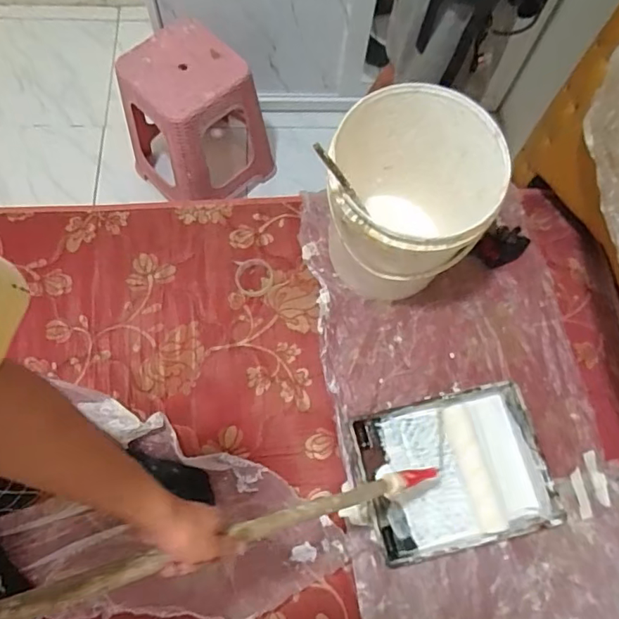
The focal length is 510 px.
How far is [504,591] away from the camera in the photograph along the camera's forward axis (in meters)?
0.946

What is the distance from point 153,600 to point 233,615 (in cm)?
14.4

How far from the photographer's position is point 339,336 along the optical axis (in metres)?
1.090

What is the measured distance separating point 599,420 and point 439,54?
0.800 m

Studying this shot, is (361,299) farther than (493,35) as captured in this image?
Yes

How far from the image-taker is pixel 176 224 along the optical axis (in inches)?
46.45

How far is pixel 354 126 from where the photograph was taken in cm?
101.6

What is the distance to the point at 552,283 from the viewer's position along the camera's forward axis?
1.146 m

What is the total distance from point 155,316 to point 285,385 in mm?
328

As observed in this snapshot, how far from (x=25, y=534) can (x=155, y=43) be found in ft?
3.812

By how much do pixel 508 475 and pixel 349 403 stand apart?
0.338 meters

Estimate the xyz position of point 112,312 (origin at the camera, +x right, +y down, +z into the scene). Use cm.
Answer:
(-43.3, 0.7, 111.6)

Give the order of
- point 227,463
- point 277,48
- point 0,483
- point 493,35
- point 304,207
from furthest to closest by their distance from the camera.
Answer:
point 277,48 > point 304,207 > point 227,463 > point 493,35 > point 0,483

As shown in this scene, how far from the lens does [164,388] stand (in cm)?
109.5

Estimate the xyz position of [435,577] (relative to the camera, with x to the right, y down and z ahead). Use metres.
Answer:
(0.237, 0.504, 0.957)

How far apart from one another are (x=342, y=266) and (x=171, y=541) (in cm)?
74.6

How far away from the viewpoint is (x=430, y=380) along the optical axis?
1.076m

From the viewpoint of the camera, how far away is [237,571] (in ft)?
3.094

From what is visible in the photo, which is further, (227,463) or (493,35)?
(227,463)

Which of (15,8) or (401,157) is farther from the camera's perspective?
(15,8)

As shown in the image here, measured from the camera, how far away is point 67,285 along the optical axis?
3.667ft

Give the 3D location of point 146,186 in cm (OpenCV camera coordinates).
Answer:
(-53.3, -40.2, 166.8)

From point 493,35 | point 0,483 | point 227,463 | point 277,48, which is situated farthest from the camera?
point 277,48
